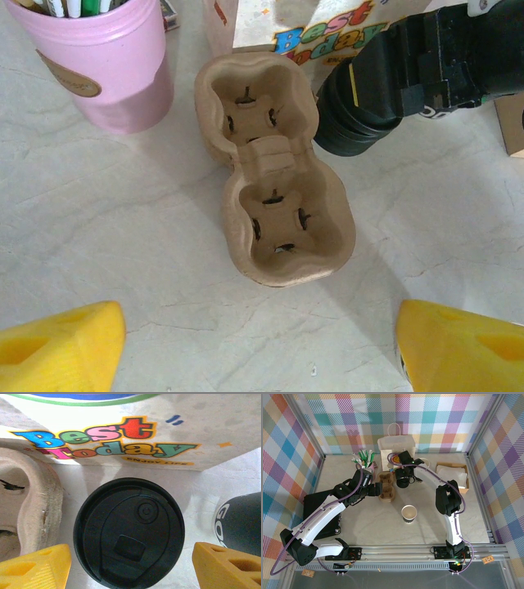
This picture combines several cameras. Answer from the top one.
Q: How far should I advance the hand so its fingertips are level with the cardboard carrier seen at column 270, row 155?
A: about 19.8 centimeters
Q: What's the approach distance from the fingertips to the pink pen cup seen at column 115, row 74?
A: about 20.8 centimeters
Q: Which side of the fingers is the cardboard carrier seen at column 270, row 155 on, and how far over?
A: right 1.1 centimeters
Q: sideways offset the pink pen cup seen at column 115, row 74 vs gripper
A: left 11.5 centimeters
